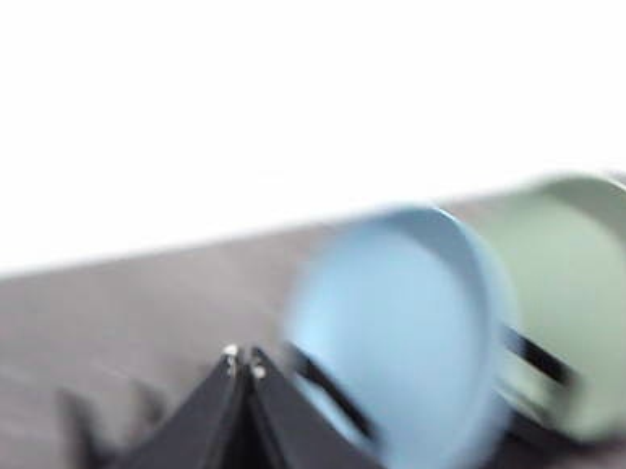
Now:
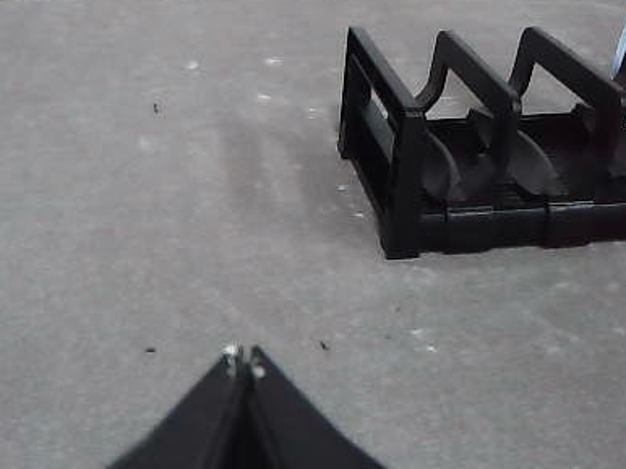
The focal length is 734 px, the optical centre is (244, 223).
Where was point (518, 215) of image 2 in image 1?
out of view
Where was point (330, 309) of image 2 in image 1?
out of view
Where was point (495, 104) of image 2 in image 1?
hidden
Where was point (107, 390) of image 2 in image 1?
out of view
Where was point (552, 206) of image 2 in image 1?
out of view
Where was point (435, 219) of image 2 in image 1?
out of view
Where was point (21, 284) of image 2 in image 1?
out of view
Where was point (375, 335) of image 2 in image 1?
out of view
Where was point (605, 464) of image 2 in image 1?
out of view
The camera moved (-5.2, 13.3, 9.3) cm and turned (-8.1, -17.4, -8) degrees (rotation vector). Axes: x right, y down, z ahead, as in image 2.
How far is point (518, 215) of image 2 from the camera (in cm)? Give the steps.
Same point in image 1: out of view, so can't triangulate
Depth: about 36.9 cm
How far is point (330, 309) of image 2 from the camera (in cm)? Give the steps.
Same point in image 1: out of view, so can't triangulate
Depth: about 33.4 cm
